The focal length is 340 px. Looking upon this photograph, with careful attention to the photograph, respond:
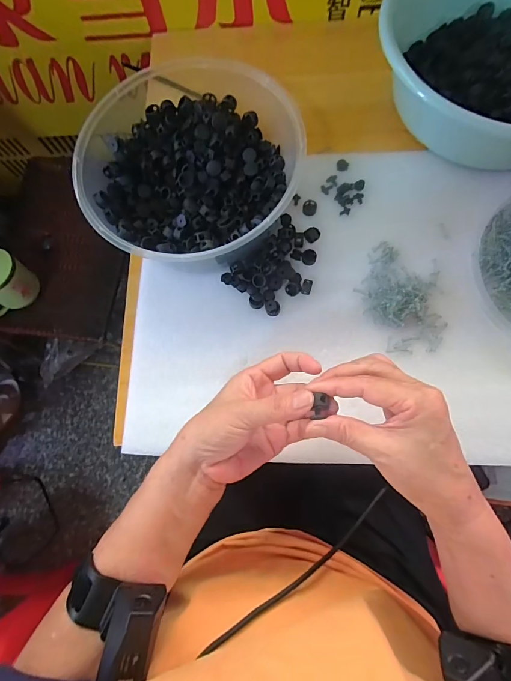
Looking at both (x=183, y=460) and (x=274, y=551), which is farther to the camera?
(x=274, y=551)

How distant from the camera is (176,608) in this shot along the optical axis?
30.4 cm

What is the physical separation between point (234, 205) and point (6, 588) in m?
1.135

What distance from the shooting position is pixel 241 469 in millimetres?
285

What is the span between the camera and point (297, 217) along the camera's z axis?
0.433 m

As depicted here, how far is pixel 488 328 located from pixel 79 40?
0.747 metres

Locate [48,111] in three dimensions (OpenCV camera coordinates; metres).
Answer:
(-0.435, -0.480, 0.712)

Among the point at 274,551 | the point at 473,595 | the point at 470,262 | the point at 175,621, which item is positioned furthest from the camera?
the point at 470,262

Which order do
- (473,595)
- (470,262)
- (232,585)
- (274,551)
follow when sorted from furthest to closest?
(470,262)
(274,551)
(232,585)
(473,595)

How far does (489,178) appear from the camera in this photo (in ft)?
1.382

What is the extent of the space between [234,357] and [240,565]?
218 millimetres

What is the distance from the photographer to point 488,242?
402 mm

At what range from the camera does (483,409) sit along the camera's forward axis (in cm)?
37.8

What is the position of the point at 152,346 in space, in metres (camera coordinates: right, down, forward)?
(-0.125, 0.008, 0.413)

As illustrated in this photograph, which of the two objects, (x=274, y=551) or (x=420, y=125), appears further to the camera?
(x=420, y=125)

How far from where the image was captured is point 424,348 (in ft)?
1.277

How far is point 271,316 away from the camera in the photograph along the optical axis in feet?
1.345

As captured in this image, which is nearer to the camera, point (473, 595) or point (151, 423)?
point (473, 595)

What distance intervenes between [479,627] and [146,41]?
2.759 feet

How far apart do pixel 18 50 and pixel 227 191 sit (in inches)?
20.43

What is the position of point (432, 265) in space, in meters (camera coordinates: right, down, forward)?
(0.212, -0.090, 0.407)

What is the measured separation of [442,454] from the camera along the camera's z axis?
0.771 ft

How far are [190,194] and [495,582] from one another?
45.2cm
